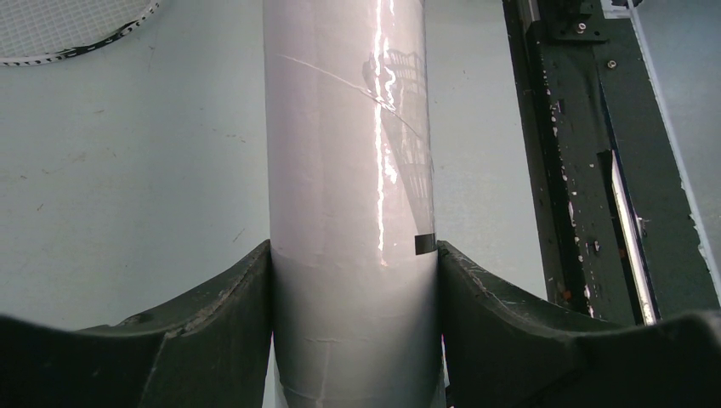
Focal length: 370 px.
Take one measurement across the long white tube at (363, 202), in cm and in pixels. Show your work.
Physical span ~ 5.2 cm
Edge pixels: (271, 207), (431, 199)
Apparent span = sqrt((431 - 271)**2 + (207 - 199)**2) = 160 px
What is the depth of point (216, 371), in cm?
8.1
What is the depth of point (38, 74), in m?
0.374
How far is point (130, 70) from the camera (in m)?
0.380
